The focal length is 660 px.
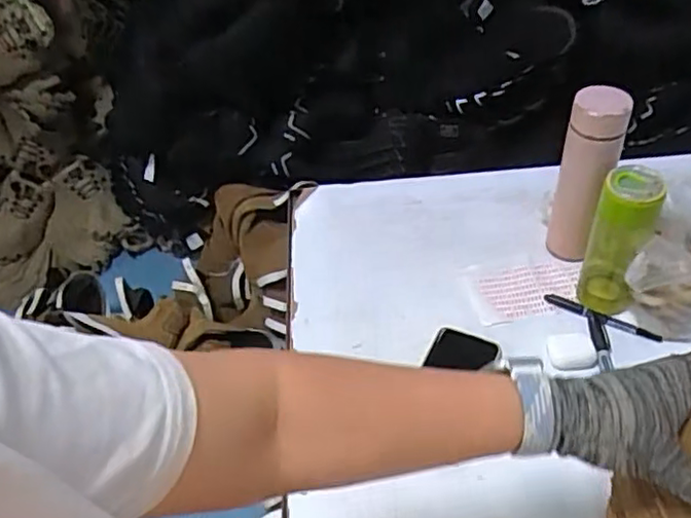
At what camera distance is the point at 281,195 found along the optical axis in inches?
65.38

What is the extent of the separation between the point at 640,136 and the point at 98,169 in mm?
1683

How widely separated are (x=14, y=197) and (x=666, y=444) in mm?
2086

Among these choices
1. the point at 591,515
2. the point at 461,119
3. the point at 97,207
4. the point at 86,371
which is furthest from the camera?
the point at 97,207

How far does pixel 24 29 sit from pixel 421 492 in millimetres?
1771

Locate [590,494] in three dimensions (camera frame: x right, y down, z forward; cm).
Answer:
(24.6, 23.7, 65.9)

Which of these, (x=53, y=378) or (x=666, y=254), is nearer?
(x=53, y=378)

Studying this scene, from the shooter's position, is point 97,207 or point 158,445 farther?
point 97,207

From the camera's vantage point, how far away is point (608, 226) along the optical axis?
0.789 metres

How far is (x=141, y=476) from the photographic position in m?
0.293

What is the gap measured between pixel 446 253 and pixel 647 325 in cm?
28.0

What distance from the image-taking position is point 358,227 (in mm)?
1018

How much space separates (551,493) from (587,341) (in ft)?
0.654

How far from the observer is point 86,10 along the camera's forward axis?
6.908 feet

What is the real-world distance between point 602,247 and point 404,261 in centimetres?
27.1

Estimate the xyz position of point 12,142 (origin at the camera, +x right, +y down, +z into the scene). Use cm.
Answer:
(-101.5, -35.6, 205.6)

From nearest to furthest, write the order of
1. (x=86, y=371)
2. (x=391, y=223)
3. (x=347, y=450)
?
(x=86, y=371) → (x=347, y=450) → (x=391, y=223)

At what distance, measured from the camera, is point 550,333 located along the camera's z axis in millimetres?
799

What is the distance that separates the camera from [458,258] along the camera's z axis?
92.8 centimetres

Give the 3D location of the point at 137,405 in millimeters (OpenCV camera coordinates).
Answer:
(-93, 66, 301)

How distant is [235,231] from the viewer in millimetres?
1712

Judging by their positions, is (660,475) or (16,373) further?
(660,475)

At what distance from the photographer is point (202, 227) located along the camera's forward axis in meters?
2.047
